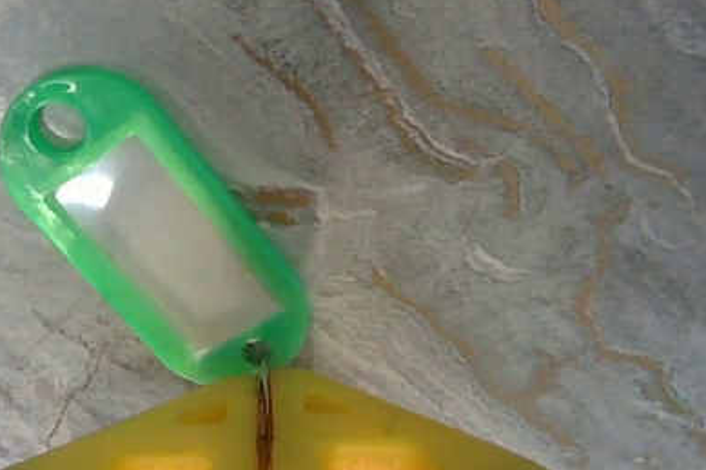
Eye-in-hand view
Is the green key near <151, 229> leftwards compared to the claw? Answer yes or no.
yes
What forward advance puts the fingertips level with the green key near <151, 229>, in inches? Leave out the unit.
0.3
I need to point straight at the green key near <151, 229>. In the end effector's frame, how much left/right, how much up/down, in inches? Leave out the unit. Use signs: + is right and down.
(-0.6, -0.9)
